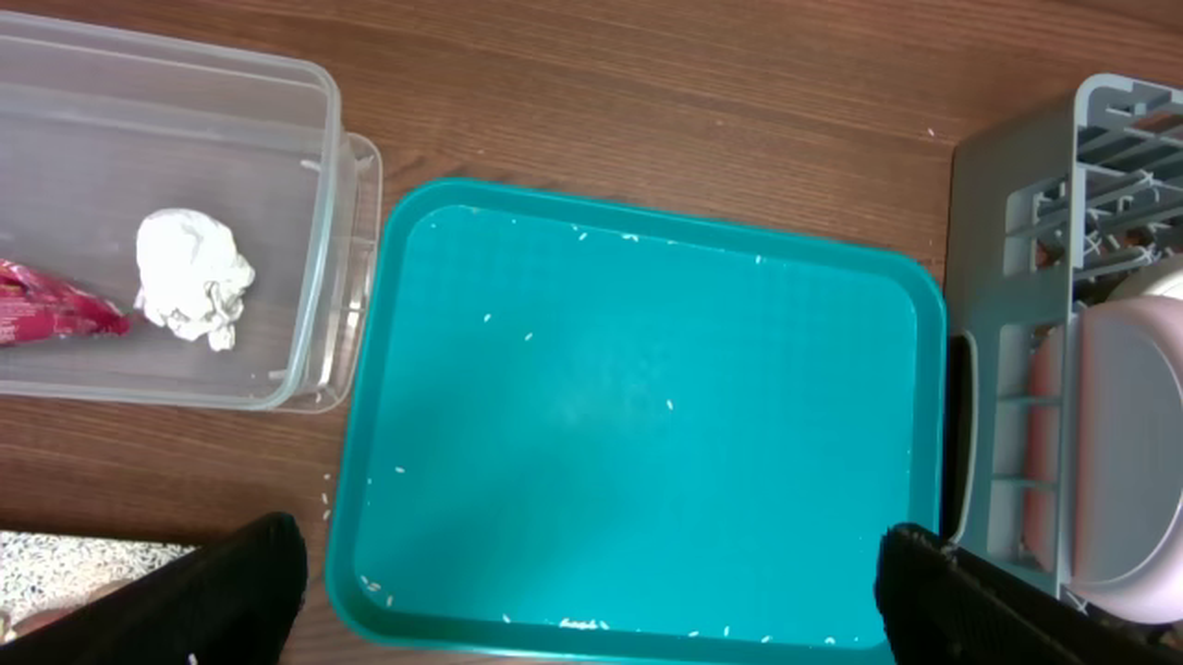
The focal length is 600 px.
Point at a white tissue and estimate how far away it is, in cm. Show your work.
Position in the image: (195, 268)
Opposite edges: (172, 332), (207, 217)
Span in pixels = √((207 - 172)² + (332 - 217)²) = 120 px
True span ≈ 7.3 cm
Depth = focal length · true span / span in pixels = 600 · 7.3 / 120 = 36.5 cm
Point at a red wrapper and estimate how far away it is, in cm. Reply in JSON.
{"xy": [47, 307], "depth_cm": 34.4}
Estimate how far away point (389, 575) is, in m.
0.38
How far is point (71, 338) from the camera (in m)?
0.37
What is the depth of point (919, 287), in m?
0.45
